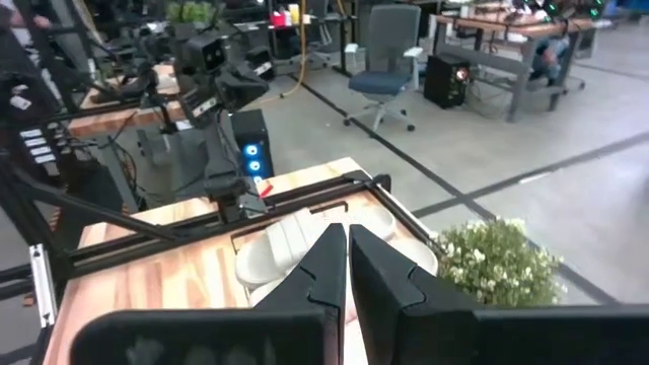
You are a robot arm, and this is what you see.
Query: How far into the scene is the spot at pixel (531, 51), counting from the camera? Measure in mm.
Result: 3011 mm
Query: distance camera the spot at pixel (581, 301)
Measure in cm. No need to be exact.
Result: 154 cm
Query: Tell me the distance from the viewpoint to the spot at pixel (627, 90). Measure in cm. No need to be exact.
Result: 371 cm
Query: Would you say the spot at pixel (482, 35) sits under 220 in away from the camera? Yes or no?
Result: Yes
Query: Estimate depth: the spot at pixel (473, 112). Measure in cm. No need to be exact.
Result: 351 cm
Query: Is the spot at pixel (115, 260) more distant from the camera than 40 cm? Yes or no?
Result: Yes
